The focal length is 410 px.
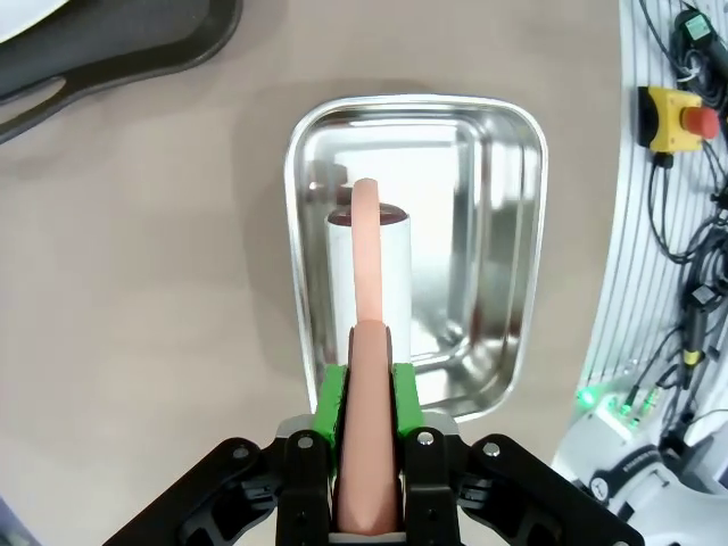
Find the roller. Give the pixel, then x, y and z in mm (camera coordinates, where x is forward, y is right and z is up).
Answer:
[340, 286], at (192, -11, -3)

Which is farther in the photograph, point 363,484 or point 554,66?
point 554,66

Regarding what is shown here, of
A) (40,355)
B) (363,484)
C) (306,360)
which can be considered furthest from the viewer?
(40,355)

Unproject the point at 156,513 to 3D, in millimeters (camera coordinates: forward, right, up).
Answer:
(75, -47, -53)

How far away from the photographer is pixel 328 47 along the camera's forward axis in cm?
19.8

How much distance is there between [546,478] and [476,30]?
0.232 meters

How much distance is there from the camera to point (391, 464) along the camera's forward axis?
0.344 ft

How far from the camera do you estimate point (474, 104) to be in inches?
6.66

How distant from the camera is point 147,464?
27.6cm

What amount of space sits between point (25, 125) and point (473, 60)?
247 millimetres

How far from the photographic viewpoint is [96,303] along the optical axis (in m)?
0.221

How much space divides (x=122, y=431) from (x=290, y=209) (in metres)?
0.226

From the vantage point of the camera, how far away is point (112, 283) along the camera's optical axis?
0.219 m

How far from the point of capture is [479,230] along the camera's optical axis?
0.250 m

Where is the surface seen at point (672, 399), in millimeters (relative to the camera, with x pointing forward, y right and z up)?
(607, 589, -229)

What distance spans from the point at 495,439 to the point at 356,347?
66mm

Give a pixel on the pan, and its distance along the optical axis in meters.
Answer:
[501, 226], 0.232 meters

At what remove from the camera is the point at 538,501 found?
81 mm
